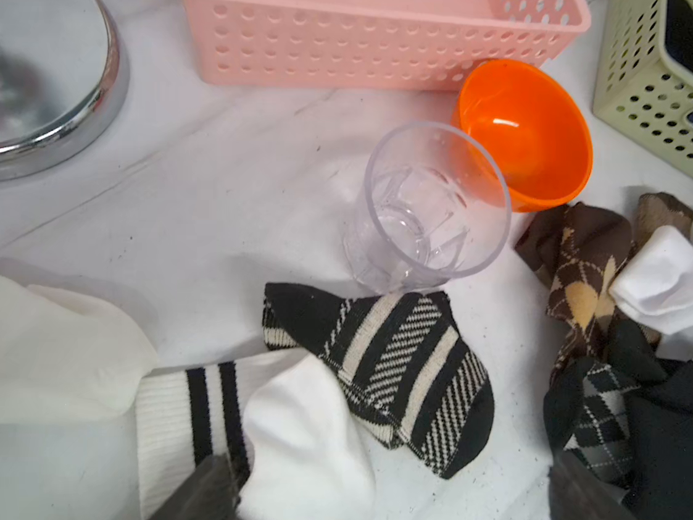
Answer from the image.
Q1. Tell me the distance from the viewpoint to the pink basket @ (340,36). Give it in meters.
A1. 0.26

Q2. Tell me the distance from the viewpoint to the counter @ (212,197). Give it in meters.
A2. 0.27

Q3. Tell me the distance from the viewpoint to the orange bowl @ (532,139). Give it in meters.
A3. 0.32

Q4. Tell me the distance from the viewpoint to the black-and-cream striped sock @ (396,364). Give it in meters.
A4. 0.25

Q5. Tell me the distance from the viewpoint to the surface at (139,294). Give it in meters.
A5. 0.25

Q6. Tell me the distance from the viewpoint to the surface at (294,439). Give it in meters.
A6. 0.21

